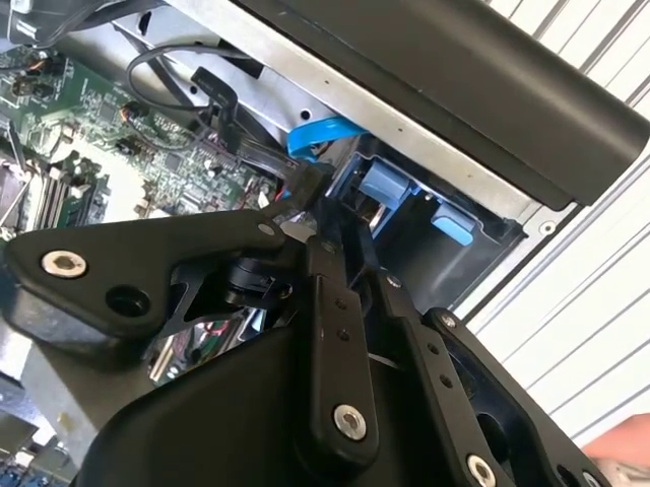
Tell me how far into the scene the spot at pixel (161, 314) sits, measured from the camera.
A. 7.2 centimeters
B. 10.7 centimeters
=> A. 7.2 centimeters
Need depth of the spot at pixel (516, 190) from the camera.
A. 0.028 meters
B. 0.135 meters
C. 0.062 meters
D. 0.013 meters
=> B. 0.135 meters
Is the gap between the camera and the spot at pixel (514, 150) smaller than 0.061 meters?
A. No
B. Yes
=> A. No
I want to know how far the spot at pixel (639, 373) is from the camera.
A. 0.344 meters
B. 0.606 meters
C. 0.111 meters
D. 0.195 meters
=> A. 0.344 meters
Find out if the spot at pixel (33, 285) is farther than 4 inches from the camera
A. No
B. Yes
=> A. No
